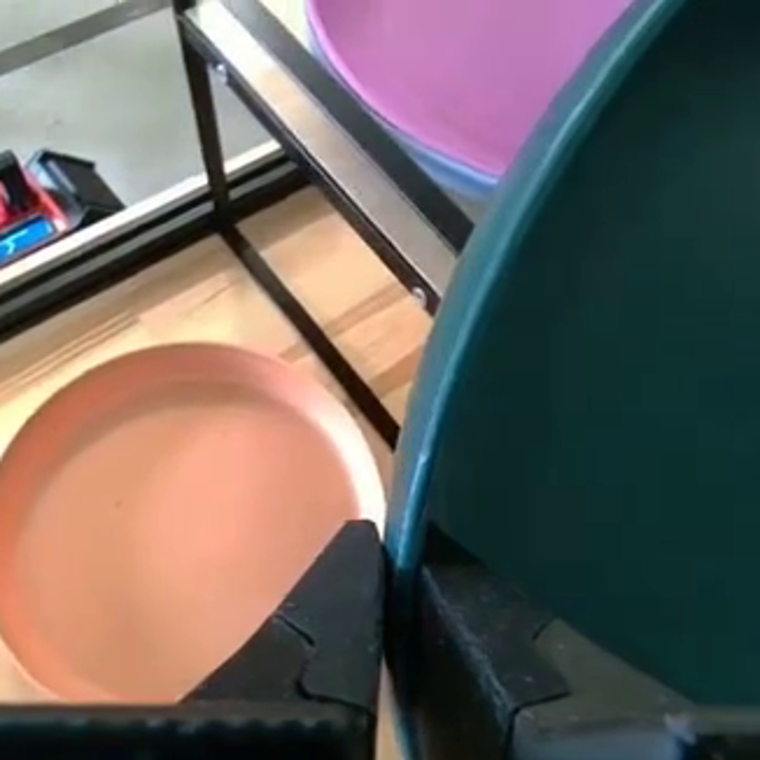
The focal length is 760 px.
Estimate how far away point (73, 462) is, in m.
0.38
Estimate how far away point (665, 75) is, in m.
0.11
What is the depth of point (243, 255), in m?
0.43
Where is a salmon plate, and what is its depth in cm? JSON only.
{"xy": [173, 514], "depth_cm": 36.8}
